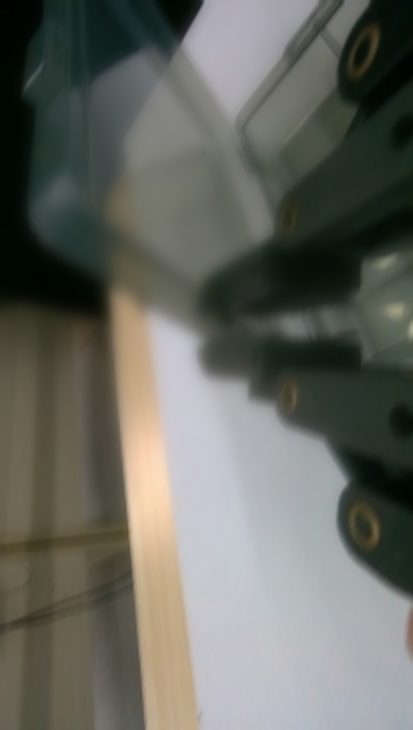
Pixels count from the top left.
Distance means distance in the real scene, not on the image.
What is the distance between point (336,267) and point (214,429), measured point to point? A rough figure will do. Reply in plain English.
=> About 202 millimetres.
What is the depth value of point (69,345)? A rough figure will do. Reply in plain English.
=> Around 1756 millimetres.
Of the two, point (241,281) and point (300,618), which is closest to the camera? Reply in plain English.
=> Point (241,281) is nearer.
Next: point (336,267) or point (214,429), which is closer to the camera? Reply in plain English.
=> Point (336,267) is nearer the lens.
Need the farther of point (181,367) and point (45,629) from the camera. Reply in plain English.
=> I think point (45,629).
